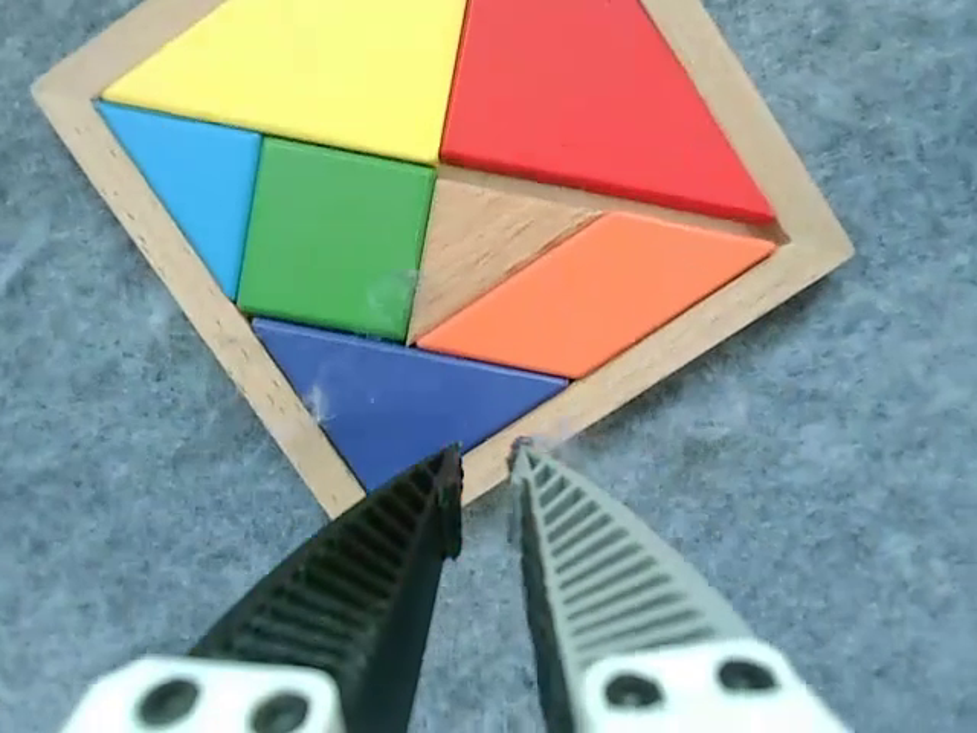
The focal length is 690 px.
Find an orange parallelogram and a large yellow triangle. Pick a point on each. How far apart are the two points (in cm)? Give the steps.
Orange parallelogram: at (597, 290), depth ≈ 14.0 cm
Large yellow triangle: at (304, 69), depth ≈ 13.7 cm
Gap across the image ≈ 7.3 cm
Depth gap = 14.0 - 13.7 = 0.3 cm
Straight-line distance = √(gap across the image² + depth gap²) = √(7.3² + 0.3²) = 7.3 cm
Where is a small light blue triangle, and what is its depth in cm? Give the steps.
Location: (190, 167)
Edges: (164, 203), (260, 136)
Apparent size = √((260 - 164)² + (203 - 136)²) = 117 px
Physical size ≈ 2.4 cm
Depth = focal length · physical size / apparent size = 690 · 2.4 / 117 = 14.2 cm
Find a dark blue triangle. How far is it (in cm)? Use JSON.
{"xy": [405, 399], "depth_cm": 14.4}
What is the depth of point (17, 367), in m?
0.150
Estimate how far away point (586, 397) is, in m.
0.143
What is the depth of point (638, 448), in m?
0.152
